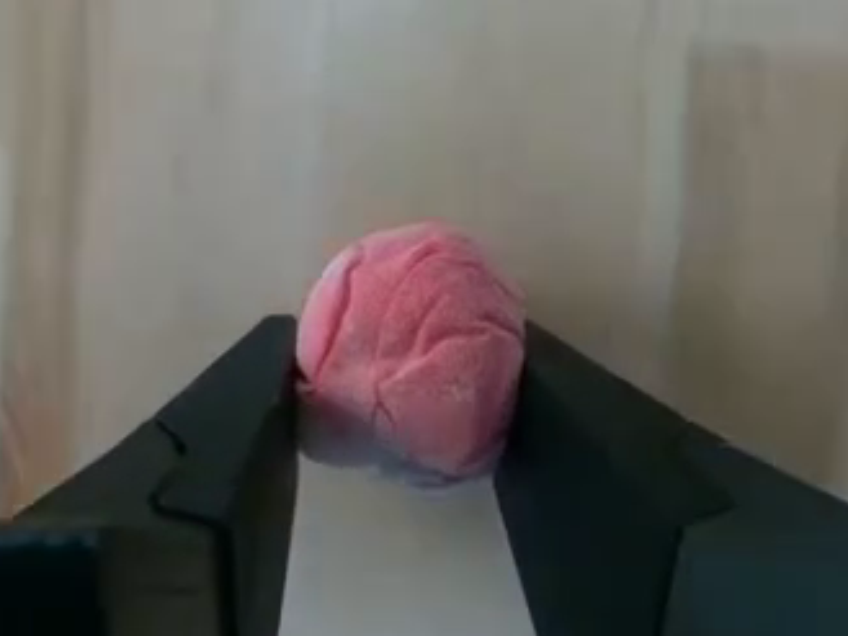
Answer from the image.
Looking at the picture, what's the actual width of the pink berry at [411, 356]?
About 2.4 cm, judging by the image.
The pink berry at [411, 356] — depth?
That's 8.6 cm.
